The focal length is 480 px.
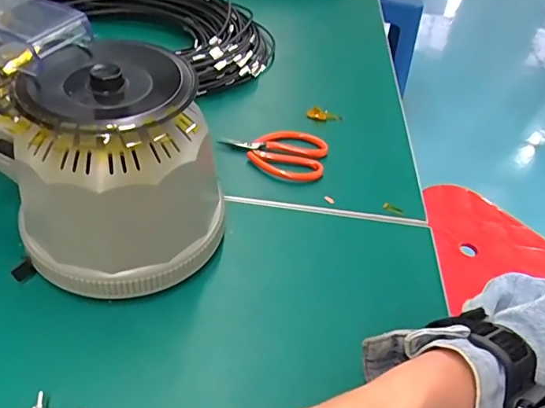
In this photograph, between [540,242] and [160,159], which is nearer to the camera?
[160,159]

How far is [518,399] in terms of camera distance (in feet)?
0.919

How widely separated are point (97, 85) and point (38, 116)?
47 millimetres

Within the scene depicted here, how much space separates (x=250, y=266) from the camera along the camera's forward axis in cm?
40.6

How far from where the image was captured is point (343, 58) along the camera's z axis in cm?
104.1

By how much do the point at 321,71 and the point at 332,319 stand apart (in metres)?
0.787

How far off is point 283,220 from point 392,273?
0.110m

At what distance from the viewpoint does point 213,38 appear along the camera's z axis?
64.5cm

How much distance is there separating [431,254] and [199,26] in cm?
45.5

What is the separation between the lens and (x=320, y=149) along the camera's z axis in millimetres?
522

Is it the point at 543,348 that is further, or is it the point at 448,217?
the point at 448,217

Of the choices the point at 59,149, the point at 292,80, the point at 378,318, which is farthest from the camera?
the point at 292,80

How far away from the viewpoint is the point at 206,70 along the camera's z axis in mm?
578

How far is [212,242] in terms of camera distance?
0.394 metres

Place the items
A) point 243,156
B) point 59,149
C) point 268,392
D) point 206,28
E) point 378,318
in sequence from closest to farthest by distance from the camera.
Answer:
point 59,149 < point 268,392 < point 378,318 < point 243,156 < point 206,28

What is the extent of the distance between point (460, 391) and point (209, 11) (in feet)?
1.999

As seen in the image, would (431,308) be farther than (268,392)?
Yes

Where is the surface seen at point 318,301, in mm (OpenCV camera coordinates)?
(38, 82, 402)

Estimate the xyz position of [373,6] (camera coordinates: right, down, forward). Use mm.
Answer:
(197, -385, 948)

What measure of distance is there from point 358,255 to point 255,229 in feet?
0.320

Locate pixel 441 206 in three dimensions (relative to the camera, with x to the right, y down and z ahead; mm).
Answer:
(321, 5, 923)

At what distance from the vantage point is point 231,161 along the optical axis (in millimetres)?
507

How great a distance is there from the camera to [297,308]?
390 millimetres
